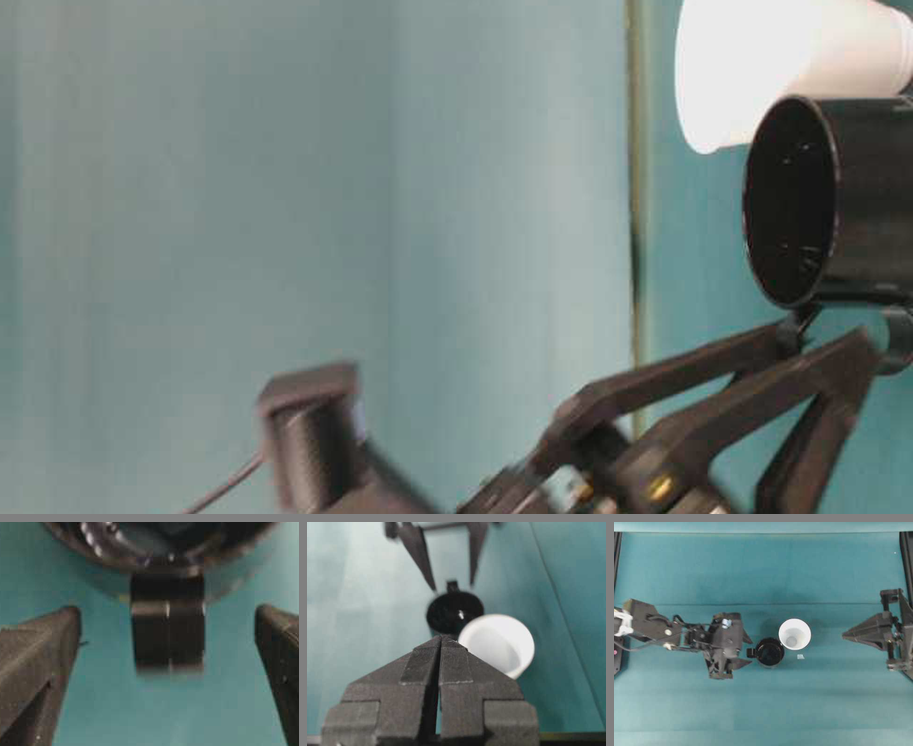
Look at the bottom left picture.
Edge to edge, the handle near (x=167, y=632) spans 1.6cm.
The handle near (x=167, y=632) has a depth from the camera of 14.6cm.
